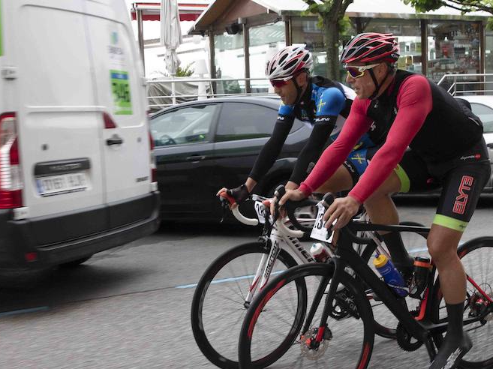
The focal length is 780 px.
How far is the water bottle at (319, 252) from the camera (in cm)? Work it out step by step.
Endpoints: (309, 252), (328, 252)
Actual size: about 9.8 cm
Size in the image = 328 - 309 = 19 px
Depth = focal length * actual size / size in the image = 780 * 9.8 / 19 = 402.3 cm
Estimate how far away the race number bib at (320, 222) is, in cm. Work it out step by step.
Endpoints: (323, 201), (315, 239)
Actual size: about 17.4 cm
Size in the image = sqrt((323 - 315)^2 + (239 - 201)^2) = 39 px
Depth = focal length * actual size / size in the image = 780 * 17.4 / 39 = 348.0 cm
